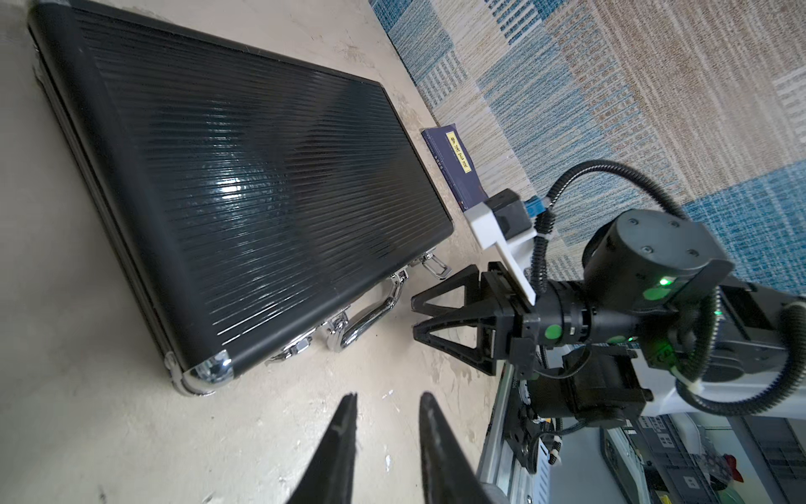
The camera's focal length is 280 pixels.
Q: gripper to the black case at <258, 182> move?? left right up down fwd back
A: Your fingertips get to the black case at <258, 182> if you move the hand 86 mm to the left, 39 mm up and 119 mm forward.
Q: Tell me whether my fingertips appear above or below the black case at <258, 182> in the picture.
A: The fingertips appear below the black case at <258, 182> in the picture.
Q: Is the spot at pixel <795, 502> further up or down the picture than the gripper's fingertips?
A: In the picture, the spot at pixel <795, 502> appears further down.
